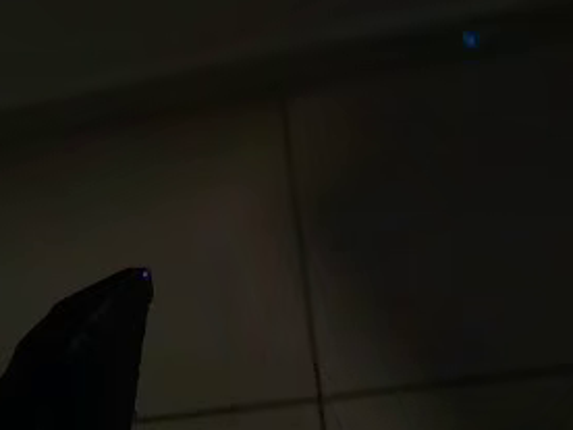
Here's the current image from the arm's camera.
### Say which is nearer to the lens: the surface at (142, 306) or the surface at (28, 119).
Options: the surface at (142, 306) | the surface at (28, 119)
the surface at (142, 306)

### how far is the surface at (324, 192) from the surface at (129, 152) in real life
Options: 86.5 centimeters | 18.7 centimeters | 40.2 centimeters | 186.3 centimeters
18.7 centimeters

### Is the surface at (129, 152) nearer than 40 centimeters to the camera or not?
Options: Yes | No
No

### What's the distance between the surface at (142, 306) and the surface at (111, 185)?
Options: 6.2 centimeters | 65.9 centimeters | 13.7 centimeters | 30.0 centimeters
65.9 centimeters

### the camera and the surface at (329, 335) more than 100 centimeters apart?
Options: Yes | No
No

